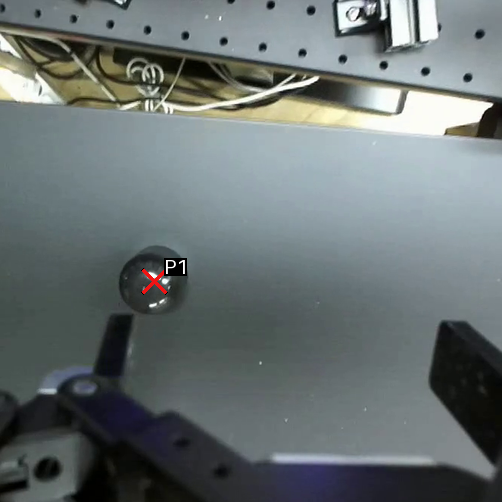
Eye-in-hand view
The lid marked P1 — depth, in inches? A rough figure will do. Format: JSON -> {"estimate_in": 18}
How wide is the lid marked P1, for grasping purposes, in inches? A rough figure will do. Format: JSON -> {"estimate_in": 2}
